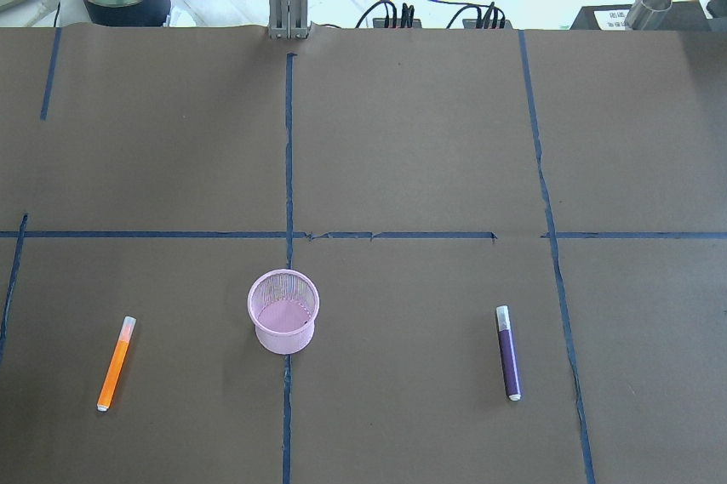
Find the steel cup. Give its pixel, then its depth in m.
(640, 16), 1.077 m
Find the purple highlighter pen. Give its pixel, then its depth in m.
(509, 361), 0.826 m
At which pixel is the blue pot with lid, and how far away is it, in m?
(114, 13), 1.096 m
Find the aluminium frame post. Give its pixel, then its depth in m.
(288, 19), 0.989 m
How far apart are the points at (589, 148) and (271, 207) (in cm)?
52.4
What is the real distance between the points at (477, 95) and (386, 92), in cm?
15.1
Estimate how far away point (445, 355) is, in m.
0.83
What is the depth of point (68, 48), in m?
1.02
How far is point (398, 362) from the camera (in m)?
0.83
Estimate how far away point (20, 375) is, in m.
0.82
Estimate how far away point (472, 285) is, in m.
0.87
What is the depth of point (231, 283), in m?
0.87
